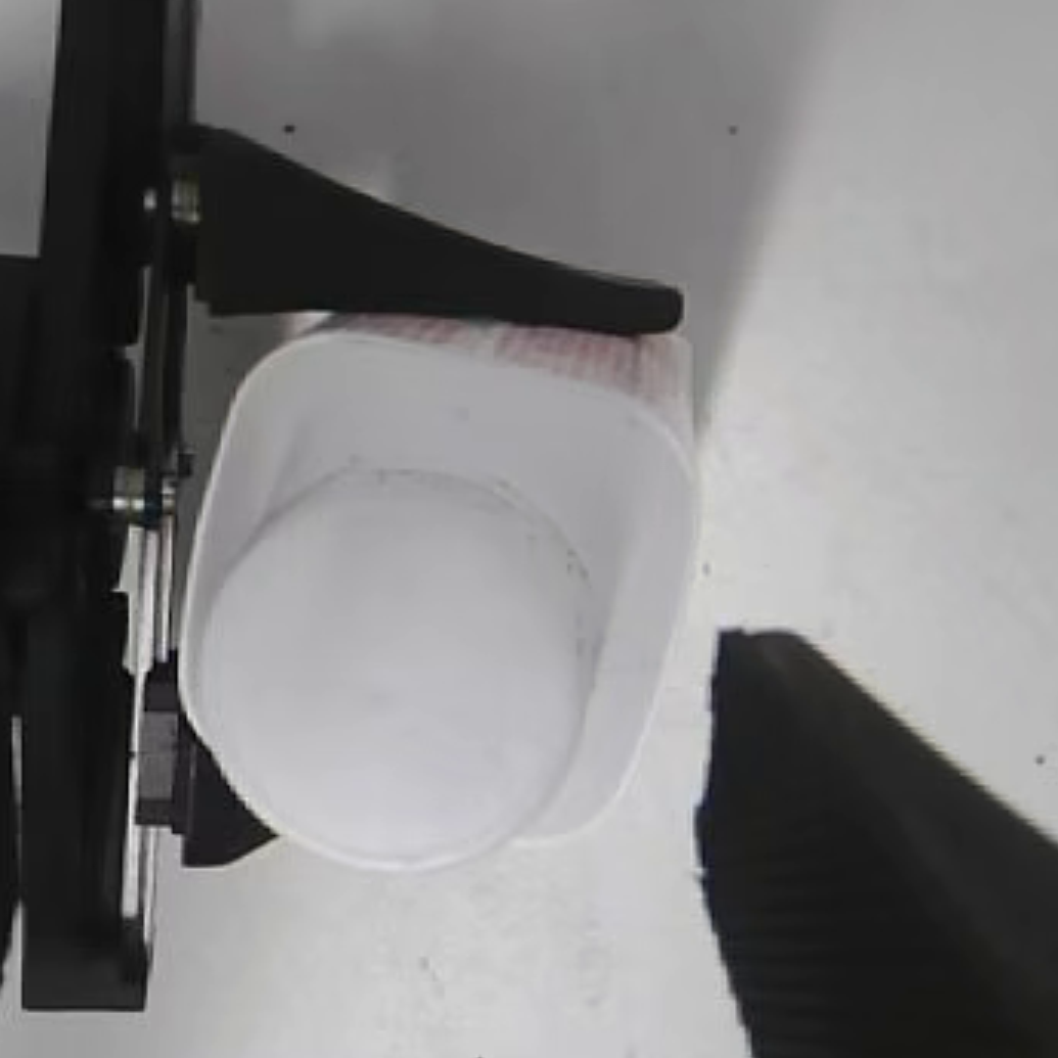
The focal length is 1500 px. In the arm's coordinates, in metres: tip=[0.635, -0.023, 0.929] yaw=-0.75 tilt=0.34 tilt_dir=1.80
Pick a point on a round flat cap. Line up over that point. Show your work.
Round flat cap: at (403, 630)
Spot straight below the gripper: (432, 634)
Gap right in the picture: about -0.003 m
Gap up in the picture: about 0.000 m
Picture right, in the arm's axes = (cos(yaw), sin(yaw)) = (cos(-0.75), sin(-0.75)) = (0.732, -0.682)
Picture up, in the arm's axes = (-sin(yaw), cos(yaw)) = (0.682, 0.732)
Move = gap right * picture right + gap up * picture up = -0.003 * (0.732, -0.682) + 0.000 * (0.682, 0.732) = (-0.002, 0.002) m
Goal = tip + move = (0.635, -0.023) + (-0.002, 0.002) = (0.633, -0.021) m
Length of the move = sqrt((-0.002)^2 + 0.002^2) = 0.003 m
Lined up already (within 0.02 m)? 0.003 < 0.02, so yes
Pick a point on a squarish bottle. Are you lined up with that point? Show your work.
Squarish bottle: at (602, 446)
Spot straight below the gripper: (432, 634)
Gap right in the picture: about 0.013 m
Gap up in the picture: about 0.012 m
Picture right, in the arm's axes = (cos(yaw), sin(yaw)) = (cos(-0.75), sin(-0.75)) = (0.732, -0.682)
Picture up, in the arm's axes = (-sin(yaw), cos(yaw)) = (0.682, 0.732)
Move = gap right * picture right + gap up * picture up = 0.013 * (0.732, -0.682) + 0.012 * (0.682, 0.732) = (0.018, 0.000) m
Goal = tip + move = (0.635, -0.023) + (0.018, 0.000) = (0.653, -0.023) m
Length of the move = sqrt(0.018^2 + 0.000^2) = 0.018 m
Lined up (within 0.02 m)? 0.018 < 0.02, so yes
